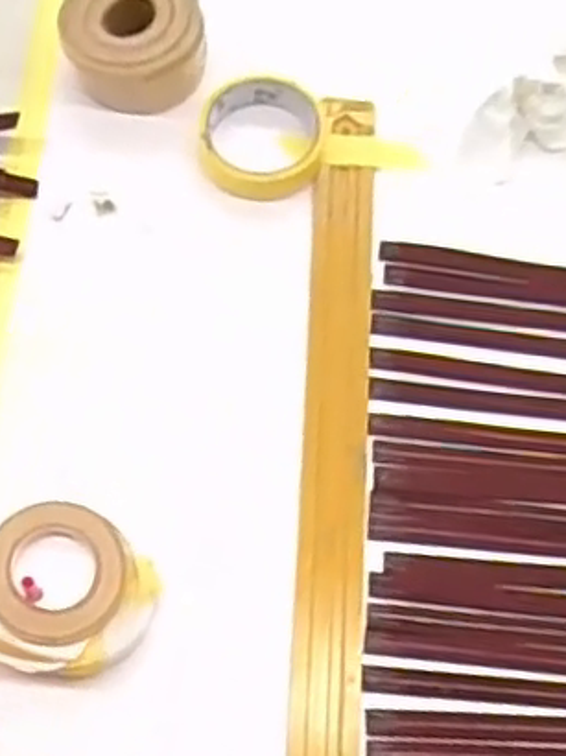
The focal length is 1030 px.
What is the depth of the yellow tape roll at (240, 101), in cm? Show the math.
Opposite edges: (198, 135), (324, 135)
True size ≈ 9.1 cm
Size in the image = 324 - 198 = 126 px
Depth = focal length * true size / size in the image = 1030 * 9.1 / 126 = 74.4 cm
